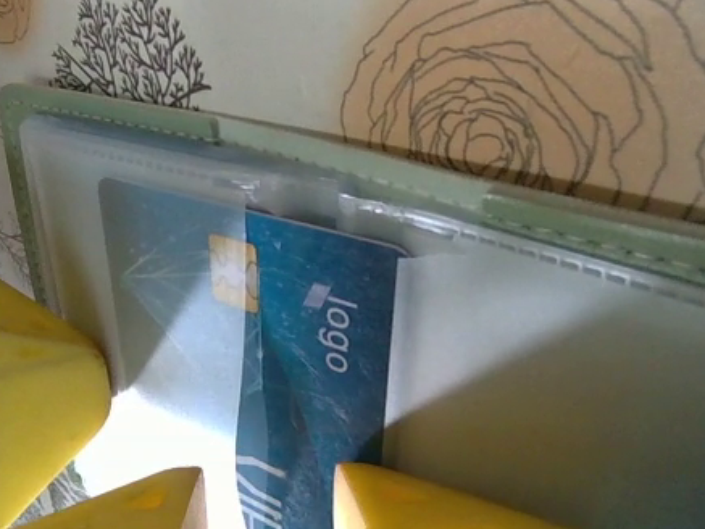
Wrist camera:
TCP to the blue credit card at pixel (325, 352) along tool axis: 0.005 metres
